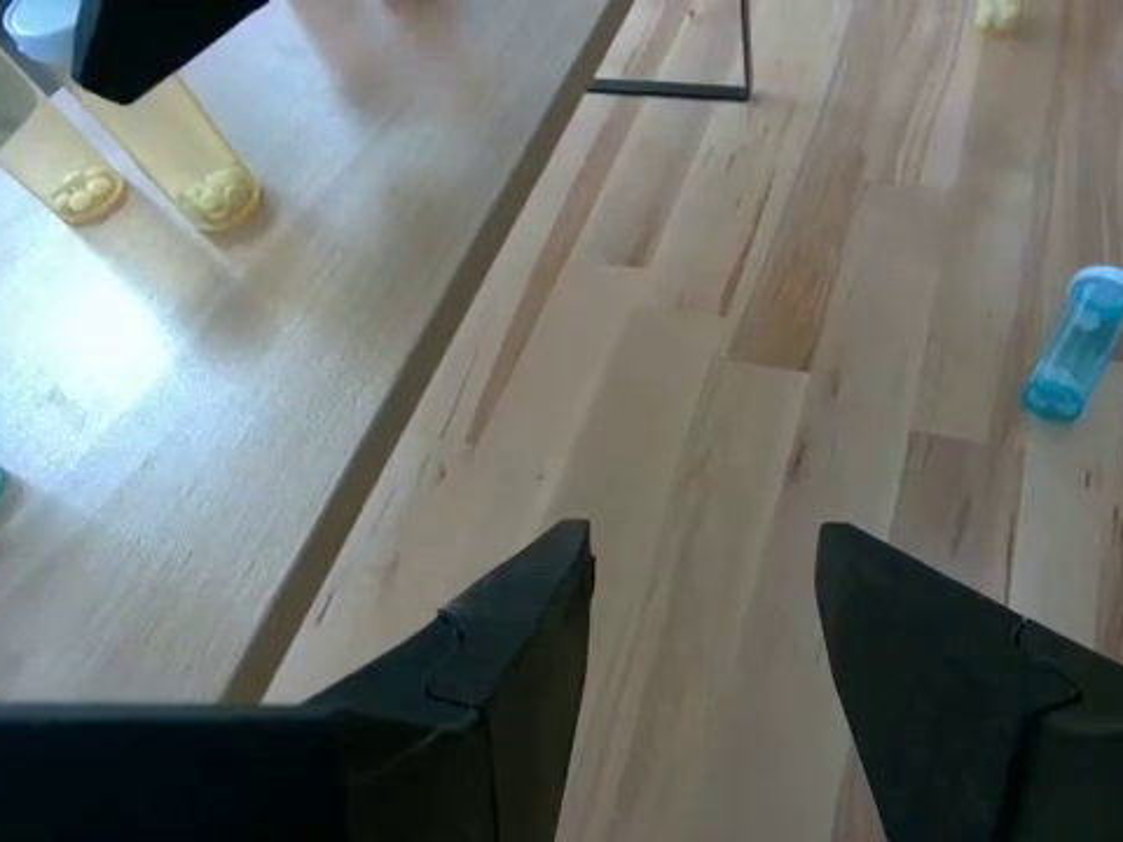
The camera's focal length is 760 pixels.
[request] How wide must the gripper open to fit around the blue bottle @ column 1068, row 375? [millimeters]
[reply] Approximately 23 millimeters.
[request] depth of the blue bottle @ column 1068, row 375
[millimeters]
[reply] Maybe 290 millimeters.
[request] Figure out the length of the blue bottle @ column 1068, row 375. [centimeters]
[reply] Probably 6.6 centimeters.
